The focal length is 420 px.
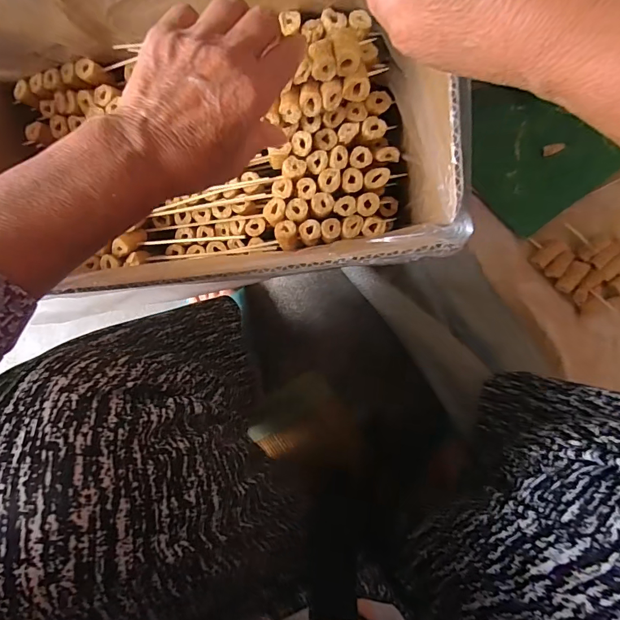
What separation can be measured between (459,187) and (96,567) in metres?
0.26

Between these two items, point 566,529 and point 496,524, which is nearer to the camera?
point 566,529

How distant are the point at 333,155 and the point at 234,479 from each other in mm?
272

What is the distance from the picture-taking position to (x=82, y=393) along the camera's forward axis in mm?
176

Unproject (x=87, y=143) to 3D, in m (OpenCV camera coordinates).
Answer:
(-0.121, -0.090, 0.210)

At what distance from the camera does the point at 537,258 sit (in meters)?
0.57

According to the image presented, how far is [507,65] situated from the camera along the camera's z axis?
0.602 ft

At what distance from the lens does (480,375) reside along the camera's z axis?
501 millimetres

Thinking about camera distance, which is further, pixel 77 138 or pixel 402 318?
pixel 402 318

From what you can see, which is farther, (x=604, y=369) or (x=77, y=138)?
(x=604, y=369)

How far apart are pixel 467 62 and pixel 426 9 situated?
1.08 inches

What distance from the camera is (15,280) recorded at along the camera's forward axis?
0.19 metres

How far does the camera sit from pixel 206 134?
0.24 m

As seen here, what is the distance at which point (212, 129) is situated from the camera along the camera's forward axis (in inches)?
9.37

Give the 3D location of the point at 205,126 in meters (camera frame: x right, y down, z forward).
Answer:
(-0.062, -0.106, 0.236)

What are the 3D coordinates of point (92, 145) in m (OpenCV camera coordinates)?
(-0.118, -0.089, 0.211)

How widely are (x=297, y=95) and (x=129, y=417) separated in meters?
0.28

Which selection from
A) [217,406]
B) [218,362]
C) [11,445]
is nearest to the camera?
[11,445]

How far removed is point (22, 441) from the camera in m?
0.16

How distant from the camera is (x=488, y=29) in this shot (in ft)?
0.58

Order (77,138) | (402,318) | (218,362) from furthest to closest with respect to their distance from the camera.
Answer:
(402,318)
(218,362)
(77,138)

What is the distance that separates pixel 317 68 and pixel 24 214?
0.24 meters

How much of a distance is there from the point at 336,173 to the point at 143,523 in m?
0.30
